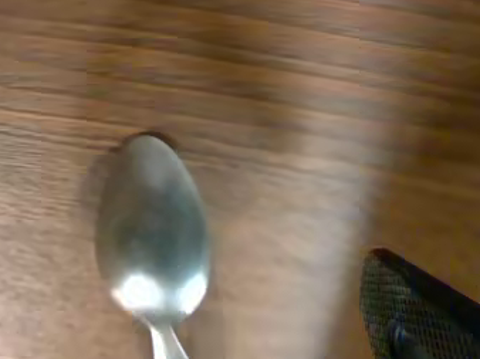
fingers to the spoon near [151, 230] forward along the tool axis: 0.015 m
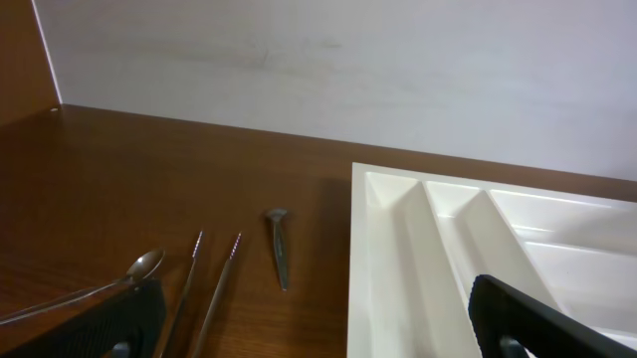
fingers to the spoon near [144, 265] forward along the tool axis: 0.167 m
